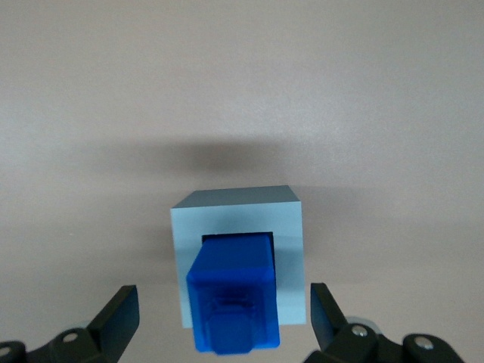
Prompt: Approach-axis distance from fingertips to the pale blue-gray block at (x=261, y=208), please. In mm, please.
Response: 52 mm

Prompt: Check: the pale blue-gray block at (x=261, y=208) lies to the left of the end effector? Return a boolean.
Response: false

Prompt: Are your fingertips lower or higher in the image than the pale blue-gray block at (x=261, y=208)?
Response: lower

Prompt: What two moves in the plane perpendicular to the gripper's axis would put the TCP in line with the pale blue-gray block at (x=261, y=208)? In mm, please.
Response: right by 21 mm, up by 29 mm

